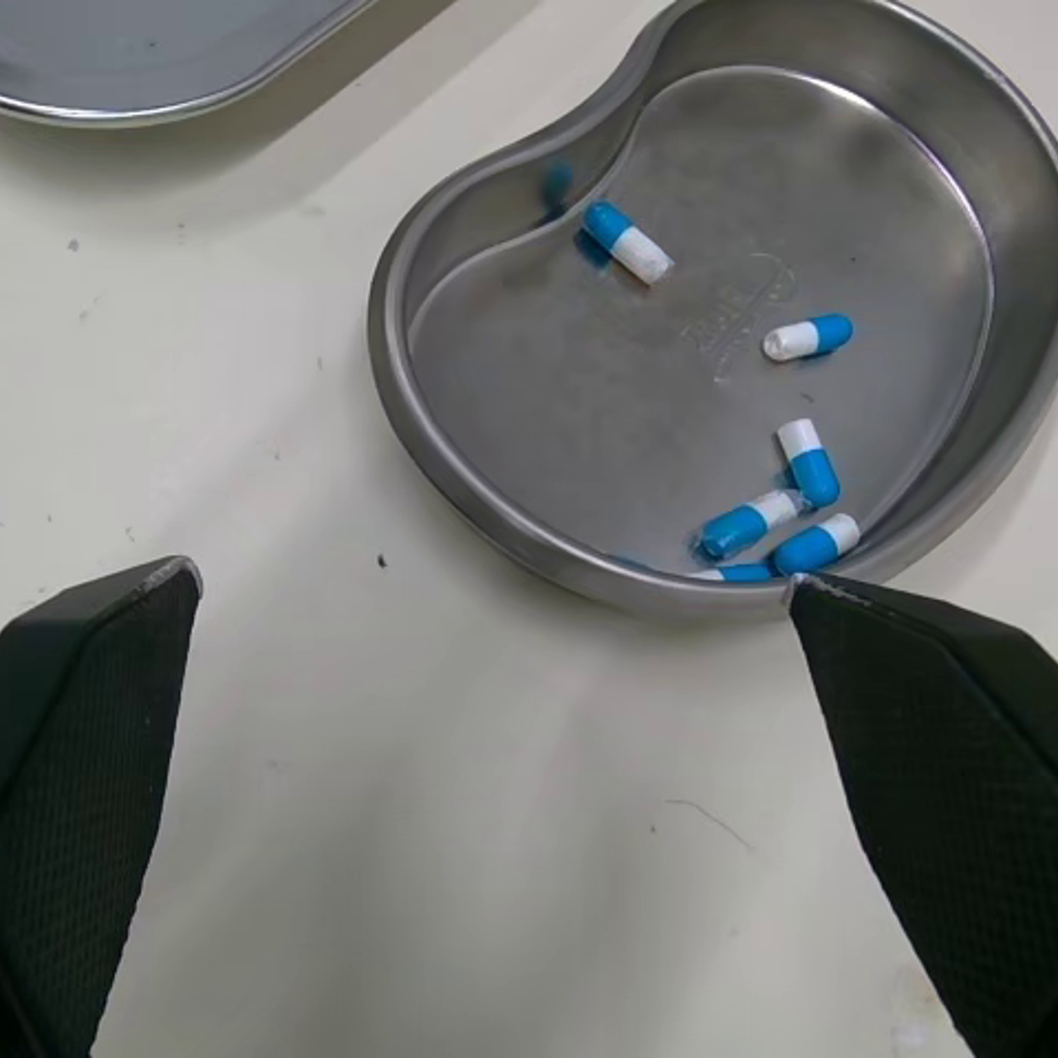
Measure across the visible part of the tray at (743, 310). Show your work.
Real size ≈ 11.2 cm
Edges: (585, 104), (927, 548)
Size in pixels = √((927 − 585)² + (548 − 104)²) = 560 px
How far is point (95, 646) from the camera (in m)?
0.073
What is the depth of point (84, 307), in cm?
17.4
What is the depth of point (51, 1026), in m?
0.063
